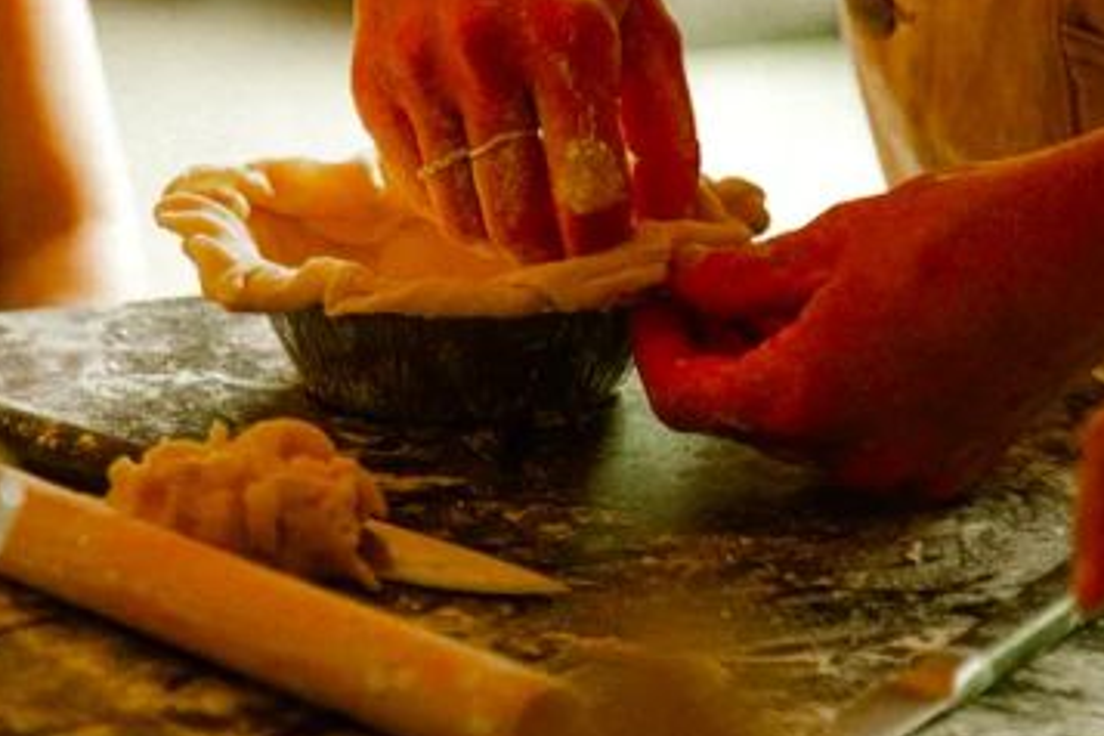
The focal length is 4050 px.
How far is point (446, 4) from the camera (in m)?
1.319
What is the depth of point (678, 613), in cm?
115.2
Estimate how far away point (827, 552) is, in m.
1.207
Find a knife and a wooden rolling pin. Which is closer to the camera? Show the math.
Knife: pixel (100, 449), depth ≈ 122.6 cm
Wooden rolling pin: pixel (286, 632), depth ≈ 108.5 cm
Compare the depths: 108.5 < 122.6
Closer to the camera: wooden rolling pin
